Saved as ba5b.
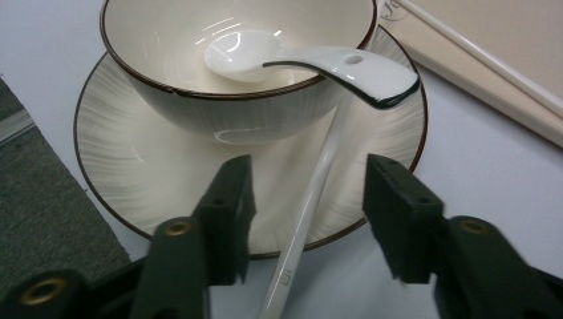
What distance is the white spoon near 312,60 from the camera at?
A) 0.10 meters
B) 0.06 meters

A

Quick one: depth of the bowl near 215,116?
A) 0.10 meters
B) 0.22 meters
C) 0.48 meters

A

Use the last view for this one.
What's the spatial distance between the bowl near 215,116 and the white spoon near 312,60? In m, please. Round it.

0.04 meters

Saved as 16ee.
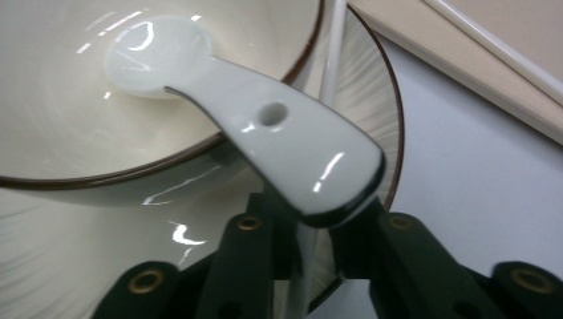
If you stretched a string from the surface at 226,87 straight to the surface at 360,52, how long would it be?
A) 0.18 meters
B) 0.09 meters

B

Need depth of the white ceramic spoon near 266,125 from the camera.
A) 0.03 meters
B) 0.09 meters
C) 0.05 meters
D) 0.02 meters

C

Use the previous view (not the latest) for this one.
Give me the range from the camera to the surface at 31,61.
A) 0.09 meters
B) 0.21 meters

B

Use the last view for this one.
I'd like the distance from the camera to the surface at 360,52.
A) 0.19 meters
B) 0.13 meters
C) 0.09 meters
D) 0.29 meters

B

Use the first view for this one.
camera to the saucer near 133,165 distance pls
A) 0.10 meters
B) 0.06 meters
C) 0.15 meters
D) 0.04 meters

C

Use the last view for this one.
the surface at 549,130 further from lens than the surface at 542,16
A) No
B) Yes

A

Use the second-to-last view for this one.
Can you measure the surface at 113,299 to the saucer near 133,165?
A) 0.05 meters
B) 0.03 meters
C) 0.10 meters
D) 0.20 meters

C

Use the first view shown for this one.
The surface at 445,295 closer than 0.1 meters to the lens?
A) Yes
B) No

A

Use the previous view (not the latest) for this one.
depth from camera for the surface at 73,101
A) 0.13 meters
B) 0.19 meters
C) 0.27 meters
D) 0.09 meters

B

